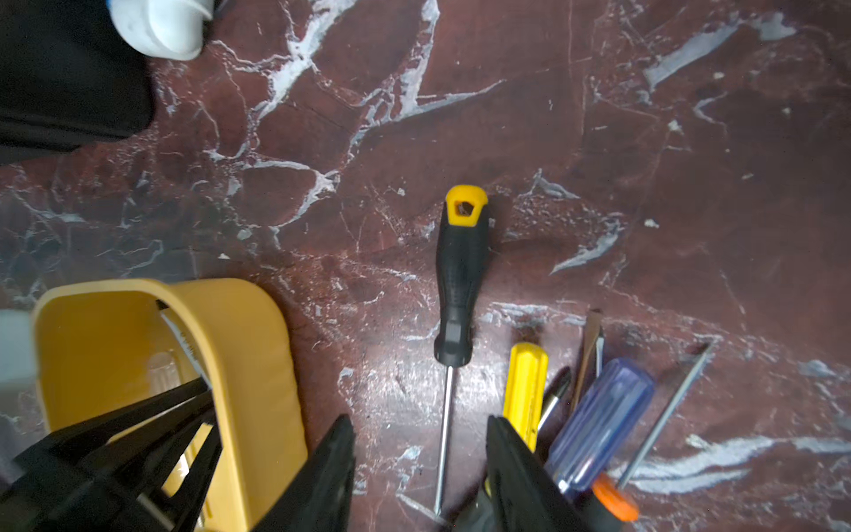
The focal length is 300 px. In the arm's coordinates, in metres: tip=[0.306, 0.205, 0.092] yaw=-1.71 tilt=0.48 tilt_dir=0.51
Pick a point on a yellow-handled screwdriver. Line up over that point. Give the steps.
Yellow-handled screwdriver: pixel (524, 392)
Where the gripper would land: (456, 355)
Gap right in the picture ≈ 0.033 m
Gap up in the picture ≈ -0.014 m
Picture right, in the arm's axes = (cos(yaw), sin(yaw)) = (cos(-1.71), sin(-1.71)) = (-0.139, -0.990)
Picture up, in the arm's axes = (-sin(yaw), cos(yaw)) = (0.990, -0.139)
Move = gap right * picture right + gap up * picture up = 0.033 * (-0.139, -0.990) + (-0.014) * (0.990, -0.139) = (-0.018, -0.031) m
Target = tip + move = (0.306, 0.205) + (-0.018, -0.031) = (0.288, 0.174) m
Distance to move = sqrt((-0.018)^2 + (-0.031)^2) = 0.036 m
Lined up to begin with (within 0.02 m)? 0.036 >= 0.02, so no
